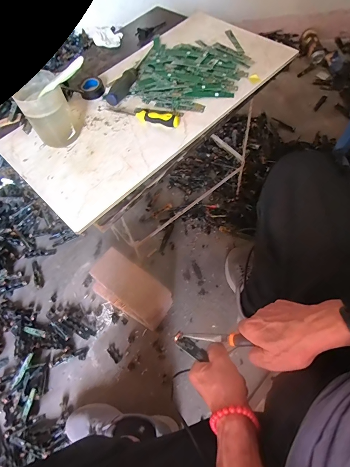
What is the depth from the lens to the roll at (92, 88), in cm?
62.6
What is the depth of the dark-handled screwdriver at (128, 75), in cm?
62.9
